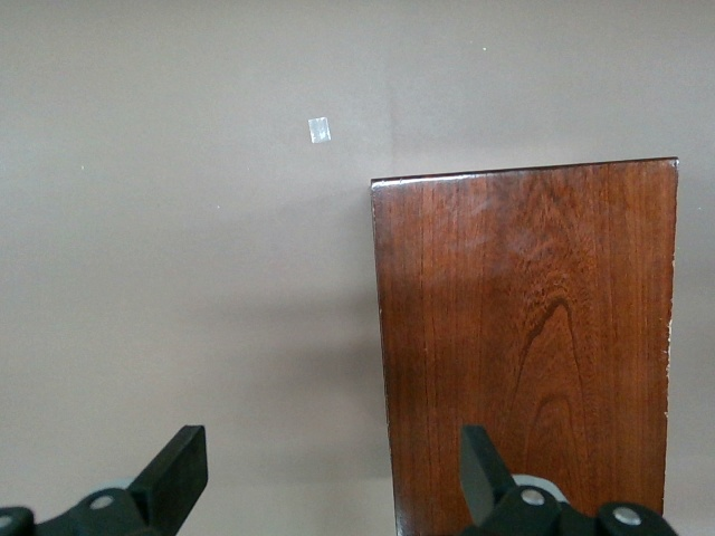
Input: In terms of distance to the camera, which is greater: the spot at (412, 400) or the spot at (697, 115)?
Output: The spot at (697, 115) lies farther out.
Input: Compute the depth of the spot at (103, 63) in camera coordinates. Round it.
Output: Close to 54 cm.
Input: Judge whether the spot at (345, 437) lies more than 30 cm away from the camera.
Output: yes
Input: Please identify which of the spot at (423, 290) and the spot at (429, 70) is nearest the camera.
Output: The closer one is the spot at (423, 290).
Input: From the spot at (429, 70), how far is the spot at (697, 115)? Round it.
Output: About 35 cm, straight-line.
